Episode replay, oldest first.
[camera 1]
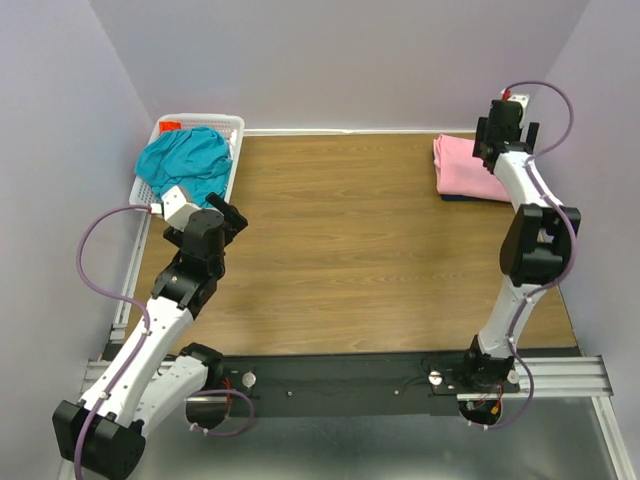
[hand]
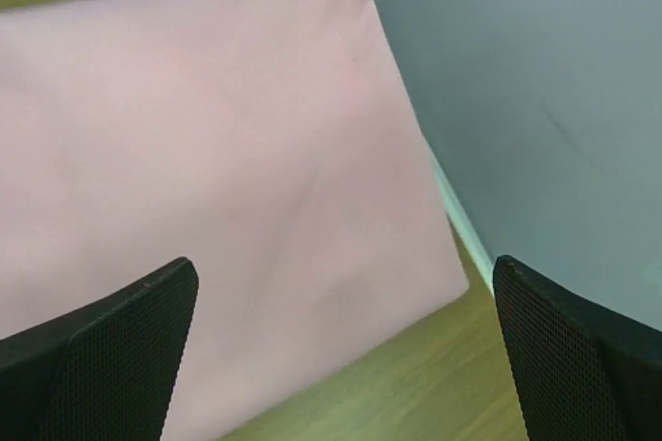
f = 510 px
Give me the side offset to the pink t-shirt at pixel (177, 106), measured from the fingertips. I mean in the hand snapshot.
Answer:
left 8.4 cm
